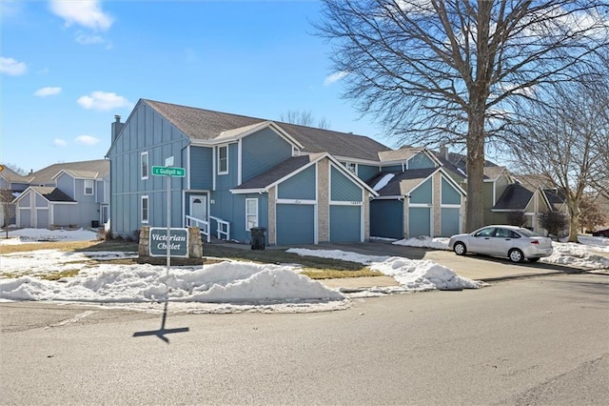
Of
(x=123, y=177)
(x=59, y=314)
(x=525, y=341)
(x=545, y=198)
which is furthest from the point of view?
(x=545, y=198)

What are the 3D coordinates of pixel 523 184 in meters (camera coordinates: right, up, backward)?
(20.25, 1.71, -44.91)

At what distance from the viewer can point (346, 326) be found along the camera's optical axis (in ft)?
26.1

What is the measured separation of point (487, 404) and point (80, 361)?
4.54 meters

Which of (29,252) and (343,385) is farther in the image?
(29,252)

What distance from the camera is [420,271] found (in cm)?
1378

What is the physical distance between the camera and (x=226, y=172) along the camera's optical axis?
85.4 ft

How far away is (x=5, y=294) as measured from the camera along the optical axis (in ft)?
32.0

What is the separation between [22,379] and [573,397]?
5713 mm

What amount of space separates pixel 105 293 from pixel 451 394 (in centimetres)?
761

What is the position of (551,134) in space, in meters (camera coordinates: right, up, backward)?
(11.85, 3.26, -23.33)

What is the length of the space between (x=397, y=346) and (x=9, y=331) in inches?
223

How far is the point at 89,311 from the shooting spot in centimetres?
876

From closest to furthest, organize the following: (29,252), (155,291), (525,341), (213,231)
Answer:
(525,341)
(155,291)
(29,252)
(213,231)

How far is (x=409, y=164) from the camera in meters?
33.9

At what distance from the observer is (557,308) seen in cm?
1002

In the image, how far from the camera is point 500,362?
19.7 feet

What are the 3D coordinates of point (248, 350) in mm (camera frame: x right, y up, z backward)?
(-731, -1931, -6387)

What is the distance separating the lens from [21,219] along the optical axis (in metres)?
53.4

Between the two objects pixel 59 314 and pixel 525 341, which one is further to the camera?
pixel 59 314

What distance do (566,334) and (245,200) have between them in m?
18.4

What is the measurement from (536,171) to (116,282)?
101 ft

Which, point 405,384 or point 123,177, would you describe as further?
point 123,177
